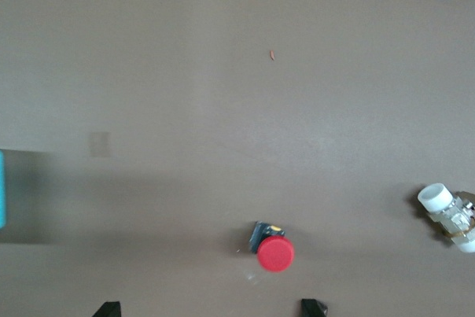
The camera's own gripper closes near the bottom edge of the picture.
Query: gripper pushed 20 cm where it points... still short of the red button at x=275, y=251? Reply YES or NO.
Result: NO
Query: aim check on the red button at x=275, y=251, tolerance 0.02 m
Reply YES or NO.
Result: NO
